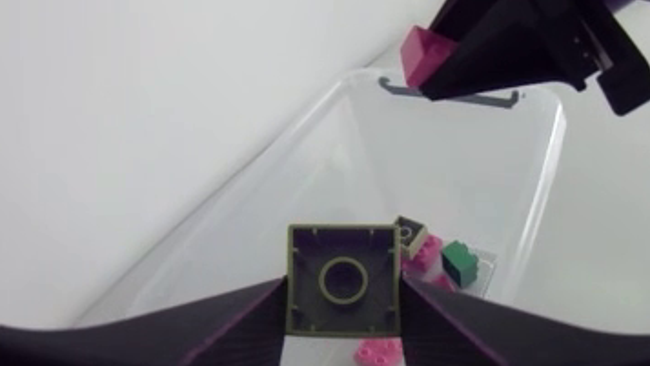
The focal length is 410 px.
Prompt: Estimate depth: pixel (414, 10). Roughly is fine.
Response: approximately 32 inches

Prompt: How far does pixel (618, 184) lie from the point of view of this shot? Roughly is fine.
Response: approximately 15 inches

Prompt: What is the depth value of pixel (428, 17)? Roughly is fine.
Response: approximately 33 inches

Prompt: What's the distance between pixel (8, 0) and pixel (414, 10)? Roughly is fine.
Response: approximately 29 inches

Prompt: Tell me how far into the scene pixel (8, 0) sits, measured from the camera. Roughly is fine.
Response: approximately 12 inches

